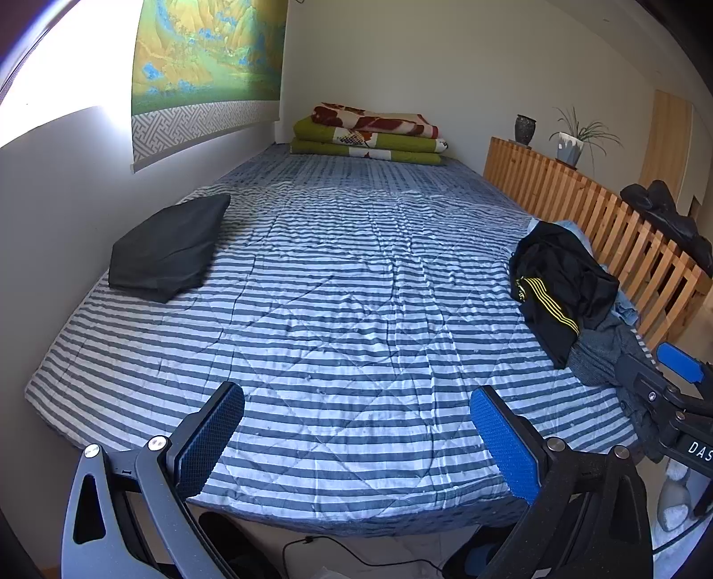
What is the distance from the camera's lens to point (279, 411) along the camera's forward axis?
338 mm

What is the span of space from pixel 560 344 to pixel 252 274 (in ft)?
2.132

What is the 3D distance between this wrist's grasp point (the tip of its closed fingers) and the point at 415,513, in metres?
0.237

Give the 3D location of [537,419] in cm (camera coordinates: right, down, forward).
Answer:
(28.1, 18.3, 33.5)

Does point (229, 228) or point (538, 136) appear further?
point (538, 136)

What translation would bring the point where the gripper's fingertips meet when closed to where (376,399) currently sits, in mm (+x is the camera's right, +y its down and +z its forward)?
(26, 100, 234)

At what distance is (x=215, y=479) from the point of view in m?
0.248

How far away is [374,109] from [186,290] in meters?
1.841

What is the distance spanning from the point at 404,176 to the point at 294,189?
0.580 m

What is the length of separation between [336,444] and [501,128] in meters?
2.097

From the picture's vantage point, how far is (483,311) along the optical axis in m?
0.520

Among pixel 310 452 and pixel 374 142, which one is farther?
pixel 374 142

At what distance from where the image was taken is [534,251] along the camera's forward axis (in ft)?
1.987

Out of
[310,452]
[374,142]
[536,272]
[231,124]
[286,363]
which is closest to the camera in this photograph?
[310,452]

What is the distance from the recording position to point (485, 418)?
0.100 metres

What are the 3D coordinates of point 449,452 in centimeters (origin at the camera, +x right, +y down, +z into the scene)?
(11.9, 19.3, 30.3)

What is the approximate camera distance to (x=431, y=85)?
142.3 cm

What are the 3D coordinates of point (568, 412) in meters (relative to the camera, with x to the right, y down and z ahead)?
(0.362, 0.188, 0.341)

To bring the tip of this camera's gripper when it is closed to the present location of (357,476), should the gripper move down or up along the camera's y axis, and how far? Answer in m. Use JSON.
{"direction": "down", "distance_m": 0.169}

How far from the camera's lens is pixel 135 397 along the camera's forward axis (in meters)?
0.305

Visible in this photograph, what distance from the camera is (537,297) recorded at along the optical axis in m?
0.501

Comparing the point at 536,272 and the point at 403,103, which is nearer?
the point at 536,272

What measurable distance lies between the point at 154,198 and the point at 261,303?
617 mm

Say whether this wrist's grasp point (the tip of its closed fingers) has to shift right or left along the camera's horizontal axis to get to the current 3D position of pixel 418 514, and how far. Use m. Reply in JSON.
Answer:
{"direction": "right", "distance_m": 0.069}

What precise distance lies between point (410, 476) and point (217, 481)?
23.3cm

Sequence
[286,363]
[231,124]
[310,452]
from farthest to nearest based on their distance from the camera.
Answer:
[231,124], [286,363], [310,452]

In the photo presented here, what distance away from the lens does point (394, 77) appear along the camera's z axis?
1.443 meters
